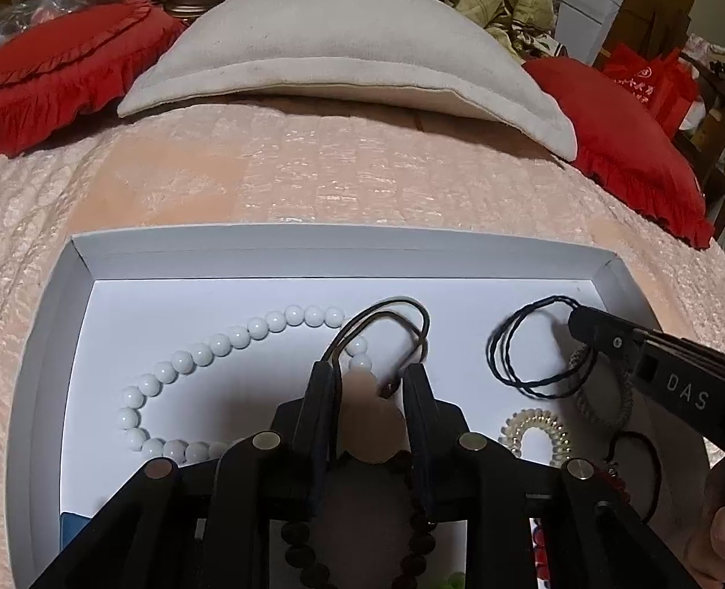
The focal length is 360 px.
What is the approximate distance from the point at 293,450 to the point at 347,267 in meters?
0.110

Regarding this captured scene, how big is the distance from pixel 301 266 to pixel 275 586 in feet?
0.466

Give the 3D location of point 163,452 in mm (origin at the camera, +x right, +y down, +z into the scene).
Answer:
(-80, 63, 118)

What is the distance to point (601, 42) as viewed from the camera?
0.792m

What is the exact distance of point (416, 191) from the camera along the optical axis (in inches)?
9.62

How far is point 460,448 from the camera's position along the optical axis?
0.077m

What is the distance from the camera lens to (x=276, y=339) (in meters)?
0.159

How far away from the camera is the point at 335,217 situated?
0.696 feet

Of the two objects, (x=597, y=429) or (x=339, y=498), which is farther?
(x=597, y=429)

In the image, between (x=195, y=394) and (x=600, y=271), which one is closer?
(x=195, y=394)

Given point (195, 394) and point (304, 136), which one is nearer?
point (195, 394)

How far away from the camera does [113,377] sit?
0.129m

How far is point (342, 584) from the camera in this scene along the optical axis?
0.334 ft

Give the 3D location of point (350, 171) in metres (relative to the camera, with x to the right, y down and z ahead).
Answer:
(-0.009, -0.086, 0.241)

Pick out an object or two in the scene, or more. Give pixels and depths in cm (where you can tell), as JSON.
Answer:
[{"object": "grey woven band", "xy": [603, 404]}, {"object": "dark beaded bracelet", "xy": [359, 579]}, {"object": "grey cushion", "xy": [335, 49], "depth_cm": 24.3}, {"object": "shallow white tray", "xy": [79, 282], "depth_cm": 13.8}, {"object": "white bead necklace", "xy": [207, 351]}, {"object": "clear coil hair tie", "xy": [540, 422]}]

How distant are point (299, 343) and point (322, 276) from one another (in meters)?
0.037

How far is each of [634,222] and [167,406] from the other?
0.455 m

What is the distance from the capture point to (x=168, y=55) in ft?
0.737
